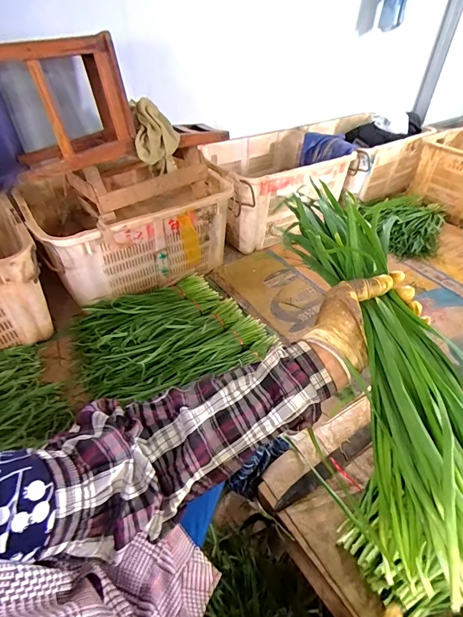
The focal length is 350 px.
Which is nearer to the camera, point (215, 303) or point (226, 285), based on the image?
point (215, 303)

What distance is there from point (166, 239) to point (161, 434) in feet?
3.20

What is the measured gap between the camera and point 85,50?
84.5 cm

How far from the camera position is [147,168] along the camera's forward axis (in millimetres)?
1417

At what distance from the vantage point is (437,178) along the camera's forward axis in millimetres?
1690

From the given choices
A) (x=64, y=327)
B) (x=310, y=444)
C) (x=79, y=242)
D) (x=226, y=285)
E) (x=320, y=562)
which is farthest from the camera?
(x=226, y=285)

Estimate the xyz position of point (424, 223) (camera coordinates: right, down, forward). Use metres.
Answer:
(0.879, -0.386, 1.586)

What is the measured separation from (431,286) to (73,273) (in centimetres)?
134.2

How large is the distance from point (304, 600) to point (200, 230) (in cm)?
107.5

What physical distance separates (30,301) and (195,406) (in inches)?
34.84

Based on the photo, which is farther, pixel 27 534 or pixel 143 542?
pixel 143 542

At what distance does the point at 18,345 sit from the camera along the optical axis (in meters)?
1.05

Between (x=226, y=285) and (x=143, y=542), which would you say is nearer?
(x=143, y=542)

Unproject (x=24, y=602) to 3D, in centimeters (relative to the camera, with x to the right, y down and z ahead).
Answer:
(-12.7, 18.1, 21.7)

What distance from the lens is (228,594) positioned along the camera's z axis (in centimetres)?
61.0

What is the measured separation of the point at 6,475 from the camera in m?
0.23

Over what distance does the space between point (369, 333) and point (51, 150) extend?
1189 mm

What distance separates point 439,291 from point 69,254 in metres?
1.36

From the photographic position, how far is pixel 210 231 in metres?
1.32

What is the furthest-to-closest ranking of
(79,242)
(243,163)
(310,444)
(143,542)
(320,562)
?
(243,163) → (79,242) → (310,444) → (320,562) → (143,542)

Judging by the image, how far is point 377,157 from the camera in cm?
164.6

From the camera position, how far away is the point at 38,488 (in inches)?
9.40

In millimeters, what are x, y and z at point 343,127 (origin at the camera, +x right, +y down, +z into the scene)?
(655, -1051, 2052)
